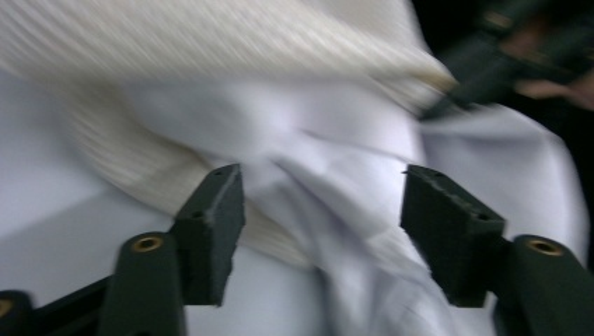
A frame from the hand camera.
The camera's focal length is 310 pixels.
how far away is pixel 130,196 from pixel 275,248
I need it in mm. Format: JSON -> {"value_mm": 81}
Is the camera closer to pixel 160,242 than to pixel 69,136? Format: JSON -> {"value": true}
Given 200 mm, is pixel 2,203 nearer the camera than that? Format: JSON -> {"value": true}
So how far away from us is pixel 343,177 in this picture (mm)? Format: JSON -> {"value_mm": 156}
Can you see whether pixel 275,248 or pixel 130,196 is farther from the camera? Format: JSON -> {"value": "pixel 275,248"}
